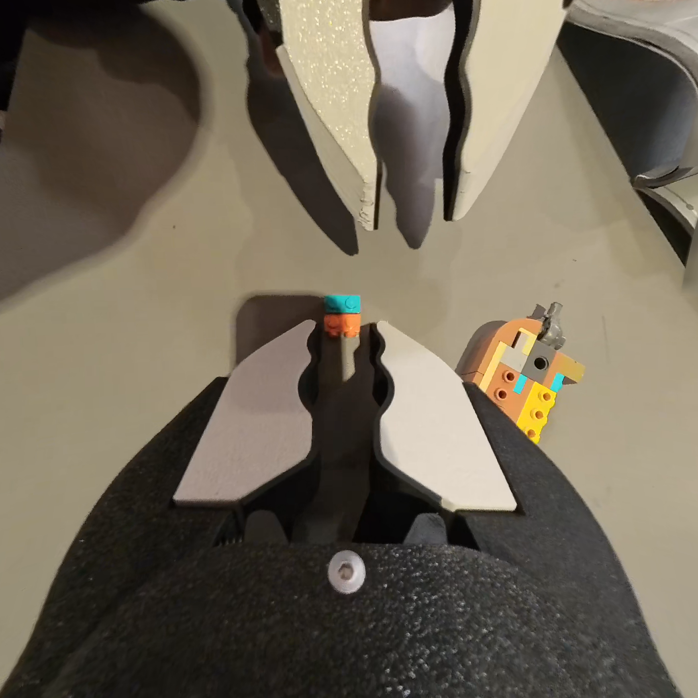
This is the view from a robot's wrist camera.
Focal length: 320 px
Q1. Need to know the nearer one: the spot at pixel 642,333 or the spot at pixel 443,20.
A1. the spot at pixel 642,333

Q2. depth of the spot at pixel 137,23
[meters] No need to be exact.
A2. 0.17 metres

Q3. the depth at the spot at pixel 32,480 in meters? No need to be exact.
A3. 0.13 metres

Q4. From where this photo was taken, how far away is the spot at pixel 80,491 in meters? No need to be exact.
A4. 0.13 metres

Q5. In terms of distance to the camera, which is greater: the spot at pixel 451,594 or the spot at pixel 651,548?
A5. the spot at pixel 651,548

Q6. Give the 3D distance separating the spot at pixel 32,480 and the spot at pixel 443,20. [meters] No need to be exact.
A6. 0.31 metres

